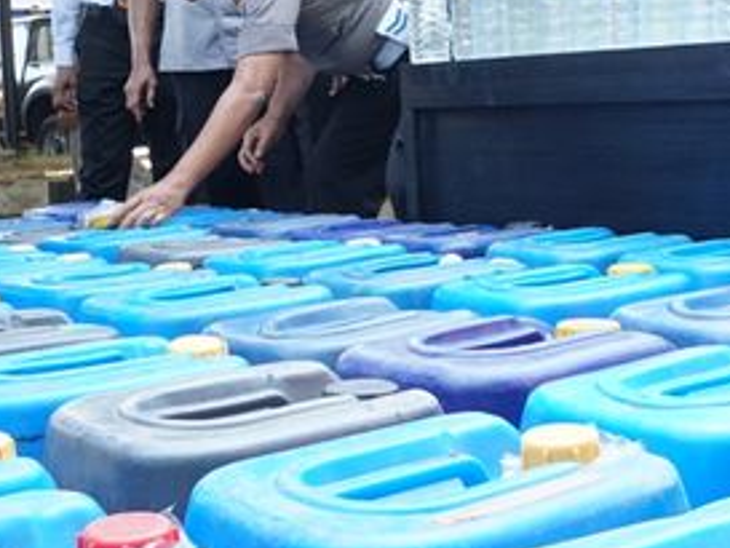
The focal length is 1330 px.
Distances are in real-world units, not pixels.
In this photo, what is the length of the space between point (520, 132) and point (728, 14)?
0.46 m

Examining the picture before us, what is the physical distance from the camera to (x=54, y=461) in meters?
1.03

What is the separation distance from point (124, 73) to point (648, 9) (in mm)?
2162

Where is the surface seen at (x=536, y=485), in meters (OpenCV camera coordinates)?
(0.11, 0.13, 0.84)

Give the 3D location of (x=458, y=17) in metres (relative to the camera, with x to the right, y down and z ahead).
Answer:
(0.20, -0.56, 2.84)

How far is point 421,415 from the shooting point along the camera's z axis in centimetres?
103

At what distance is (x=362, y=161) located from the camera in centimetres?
348

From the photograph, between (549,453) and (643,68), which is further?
(643,68)

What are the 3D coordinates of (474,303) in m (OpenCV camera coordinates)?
(0.13, 0.03, 1.53)

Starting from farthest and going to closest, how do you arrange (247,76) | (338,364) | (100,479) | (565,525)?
(247,76), (338,364), (100,479), (565,525)

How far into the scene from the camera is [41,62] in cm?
1225

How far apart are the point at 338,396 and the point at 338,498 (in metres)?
0.24

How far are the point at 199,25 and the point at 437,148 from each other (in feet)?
3.84

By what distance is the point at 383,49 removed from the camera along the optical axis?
10.5 feet

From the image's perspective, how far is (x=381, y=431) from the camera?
3.13ft

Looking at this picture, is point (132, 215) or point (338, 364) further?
point (132, 215)

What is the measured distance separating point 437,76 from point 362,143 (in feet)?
2.78

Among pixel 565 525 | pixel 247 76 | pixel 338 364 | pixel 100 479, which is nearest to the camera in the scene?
pixel 565 525

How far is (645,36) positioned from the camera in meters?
2.36

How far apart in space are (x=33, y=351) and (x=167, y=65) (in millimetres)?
2509

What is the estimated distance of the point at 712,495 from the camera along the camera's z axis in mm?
934

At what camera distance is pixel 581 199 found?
2.38m

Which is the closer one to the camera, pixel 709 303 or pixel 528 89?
pixel 709 303
